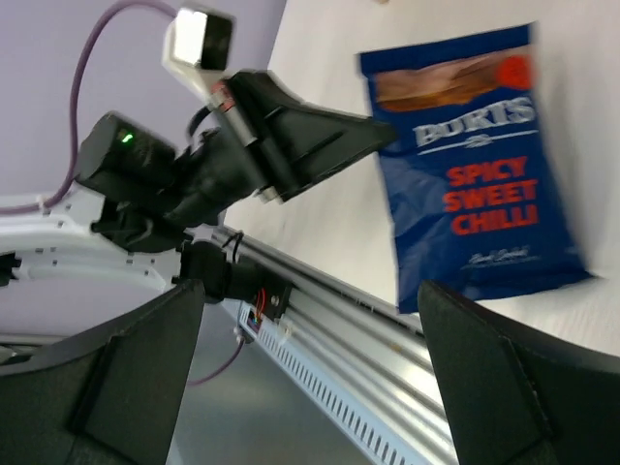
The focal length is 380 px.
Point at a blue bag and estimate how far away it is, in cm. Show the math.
Pixel: (480, 230)
Edge pixels: (451, 40), (495, 298)
Size in the image = √((495 − 451)² + (298 − 40)²) = 262 px
True size ≈ 18.7 cm
Depth = focal length × true size / size in the image = 380 × 18.7 / 262 = 27.1 cm
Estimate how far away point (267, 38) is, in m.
0.889
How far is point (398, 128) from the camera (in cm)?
27.5
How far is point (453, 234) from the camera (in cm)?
26.5
